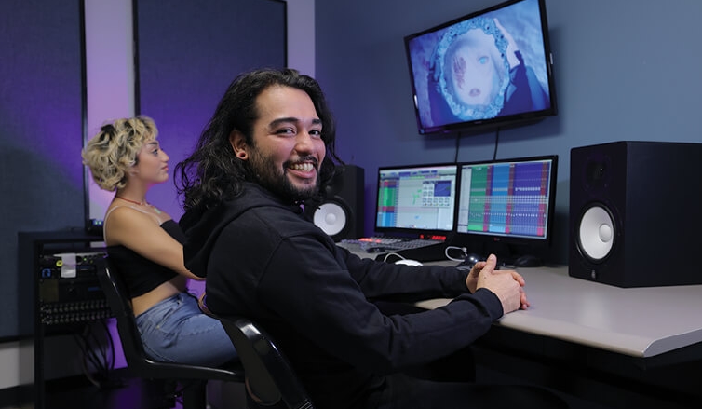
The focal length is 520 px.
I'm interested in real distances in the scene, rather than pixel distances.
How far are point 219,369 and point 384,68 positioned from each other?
1.87 meters

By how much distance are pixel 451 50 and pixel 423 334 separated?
1602 mm

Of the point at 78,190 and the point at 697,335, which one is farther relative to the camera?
the point at 78,190

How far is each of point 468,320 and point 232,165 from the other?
0.60m

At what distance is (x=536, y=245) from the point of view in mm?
1794

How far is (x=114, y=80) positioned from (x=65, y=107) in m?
0.29

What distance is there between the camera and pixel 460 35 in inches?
87.1

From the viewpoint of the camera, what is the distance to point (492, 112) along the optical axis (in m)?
2.13

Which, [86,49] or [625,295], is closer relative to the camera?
[625,295]

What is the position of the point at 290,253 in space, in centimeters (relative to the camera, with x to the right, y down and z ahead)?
(-11, 9, 92)

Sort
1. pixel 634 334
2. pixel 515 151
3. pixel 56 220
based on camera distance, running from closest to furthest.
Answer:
1. pixel 634 334
2. pixel 515 151
3. pixel 56 220

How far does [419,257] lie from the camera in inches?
77.1

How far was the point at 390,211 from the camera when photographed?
2.45 m

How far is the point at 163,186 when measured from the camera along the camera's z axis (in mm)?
2949

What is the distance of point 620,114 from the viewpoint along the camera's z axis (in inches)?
69.5

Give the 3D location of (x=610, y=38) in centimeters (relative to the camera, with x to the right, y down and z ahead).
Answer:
(89, -57, 179)

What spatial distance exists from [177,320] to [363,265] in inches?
27.2

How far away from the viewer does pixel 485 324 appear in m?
1.04

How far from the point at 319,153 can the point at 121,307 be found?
0.78 meters

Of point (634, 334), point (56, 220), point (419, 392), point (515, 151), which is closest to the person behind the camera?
point (634, 334)

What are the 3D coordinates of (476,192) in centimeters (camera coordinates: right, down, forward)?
(49, -5, 206)

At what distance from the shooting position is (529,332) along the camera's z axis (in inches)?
41.4
